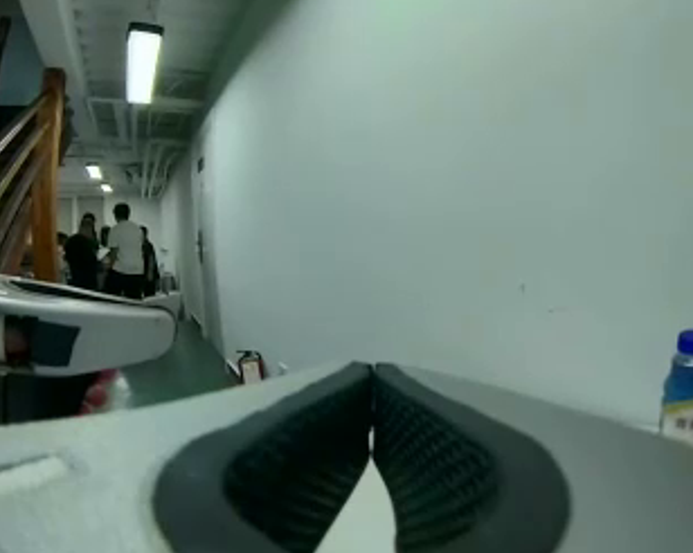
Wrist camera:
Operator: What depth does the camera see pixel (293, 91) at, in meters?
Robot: The camera is separated from pixel (293, 91) by 1.33 meters.
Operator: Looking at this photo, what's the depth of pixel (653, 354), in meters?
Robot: Pixel (653, 354) is at a depth of 0.43 meters.
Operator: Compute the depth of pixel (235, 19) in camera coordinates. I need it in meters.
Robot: Pixel (235, 19) appears at a camera distance of 1.96 meters.
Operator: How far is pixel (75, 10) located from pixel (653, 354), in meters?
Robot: Going straight from pixel (75, 10) to pixel (653, 354) covers 3.19 meters.
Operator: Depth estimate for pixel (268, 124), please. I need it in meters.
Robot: Pixel (268, 124) has a depth from the camera of 1.61 meters.
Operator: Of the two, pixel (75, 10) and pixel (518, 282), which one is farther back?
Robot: When pixel (75, 10) and pixel (518, 282) are compared by camera distance, the farther is pixel (75, 10).
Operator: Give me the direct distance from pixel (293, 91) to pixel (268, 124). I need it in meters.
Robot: As the crow flies, pixel (293, 91) to pixel (268, 124) is 0.33 meters.
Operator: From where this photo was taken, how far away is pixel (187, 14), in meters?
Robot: The picture puts pixel (187, 14) at a depth of 1.82 meters.
